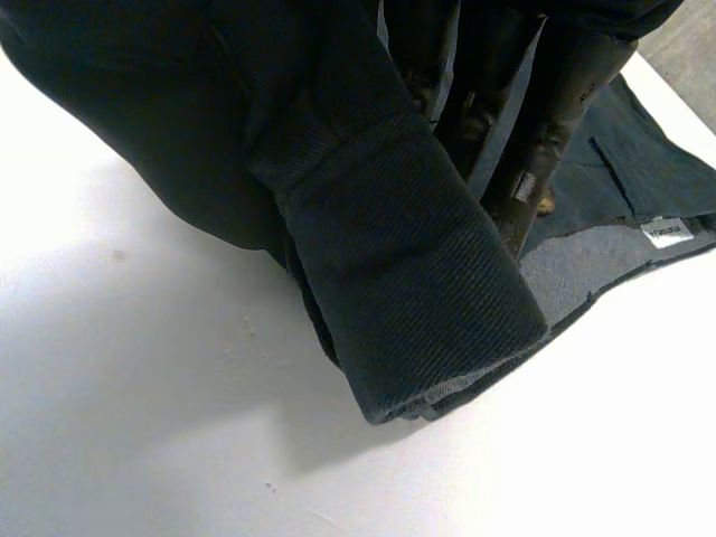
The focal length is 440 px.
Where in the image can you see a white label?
(669, 232)

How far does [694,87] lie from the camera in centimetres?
57.9

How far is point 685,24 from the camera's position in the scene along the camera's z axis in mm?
575

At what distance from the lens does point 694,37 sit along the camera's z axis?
57.1 centimetres

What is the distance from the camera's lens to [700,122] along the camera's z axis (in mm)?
574

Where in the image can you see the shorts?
(382, 236)

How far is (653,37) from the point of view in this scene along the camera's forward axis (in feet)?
1.97

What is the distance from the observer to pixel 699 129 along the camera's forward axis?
55.7cm
